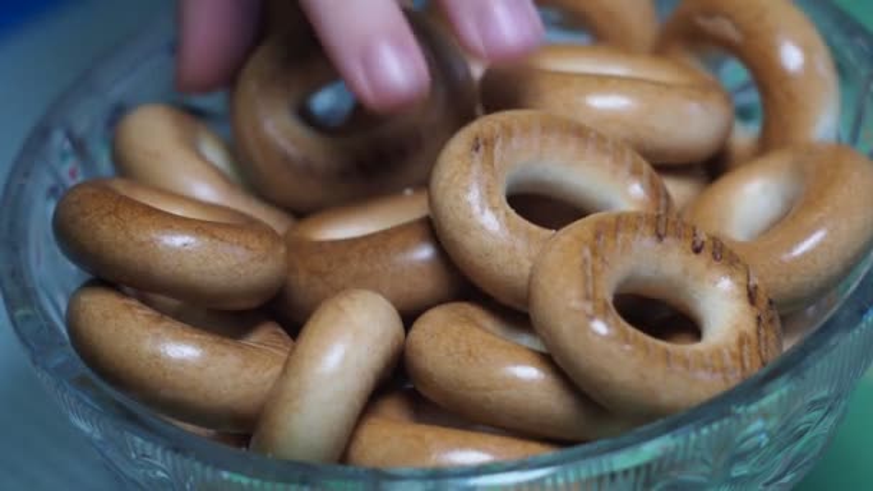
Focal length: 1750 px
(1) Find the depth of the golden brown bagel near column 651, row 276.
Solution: about 13.3 inches
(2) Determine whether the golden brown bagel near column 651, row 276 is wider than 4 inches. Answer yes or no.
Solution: no
